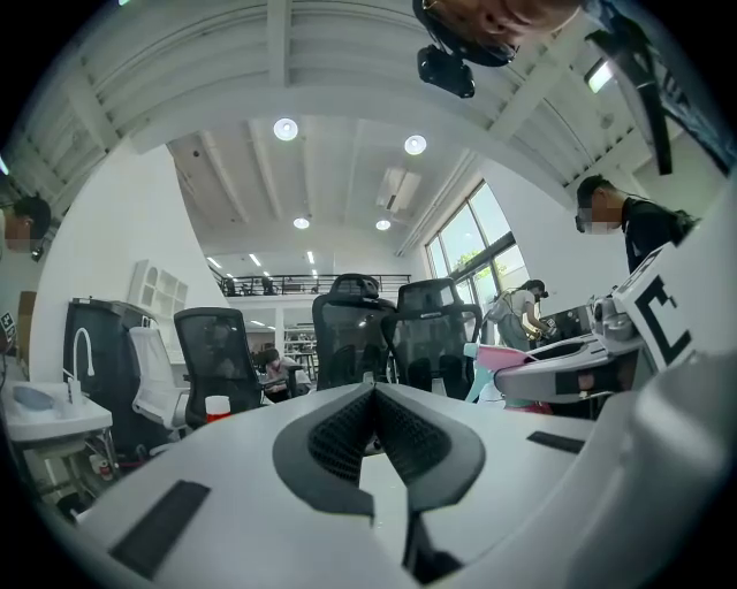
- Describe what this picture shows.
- A fisheye view past a gripper's dark jaws shows a bright, white, high-ceilinged room with office chairs, a small sink, people at work and an upper level behind a railing.
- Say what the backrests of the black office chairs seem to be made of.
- Mesh fabric
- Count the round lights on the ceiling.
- Four
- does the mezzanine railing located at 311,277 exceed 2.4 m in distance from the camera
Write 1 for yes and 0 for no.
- 1
